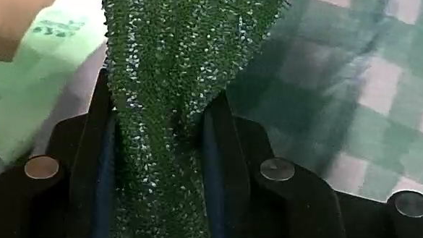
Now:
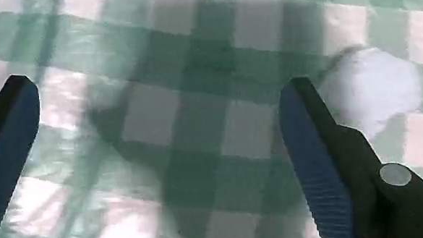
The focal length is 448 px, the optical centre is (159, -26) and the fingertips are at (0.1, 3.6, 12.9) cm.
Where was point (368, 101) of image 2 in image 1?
out of view
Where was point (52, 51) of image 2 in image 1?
[344, 137]
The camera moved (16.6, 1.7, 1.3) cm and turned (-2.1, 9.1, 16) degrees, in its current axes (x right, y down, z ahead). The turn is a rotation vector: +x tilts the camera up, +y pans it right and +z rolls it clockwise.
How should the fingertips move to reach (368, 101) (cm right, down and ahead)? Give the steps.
Same point in image 1: out of view, so can't triangulate
Estimated depth ≈ 21.4 cm
Right of the camera ≈ 11.2 cm
Down from the camera ≈ 6.8 cm
From the fingertips = (right, down, depth) − fingertips = (11.2, 6.8, 21.4) − (0.1, 3.6, 12.9) = (11.1, 3.2, 8.5) cm
Between the fingers? no
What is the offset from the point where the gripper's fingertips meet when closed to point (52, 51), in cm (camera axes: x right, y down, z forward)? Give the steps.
Same point in image 1: (344, 137)
Lens distortion: too large to triangulate
Estimated depth ≈ 26.6 cm
Right of the camera ≈ -6.6 cm
Down from the camera ≈ 4.7 cm
From the fingertips = (right, down, depth) − fingertips = (-6.6, 4.7, 26.6) − (0.1, 3.6, 12.9) = (-6.7, 1.1, 13.7) cm
Between the fingers? no
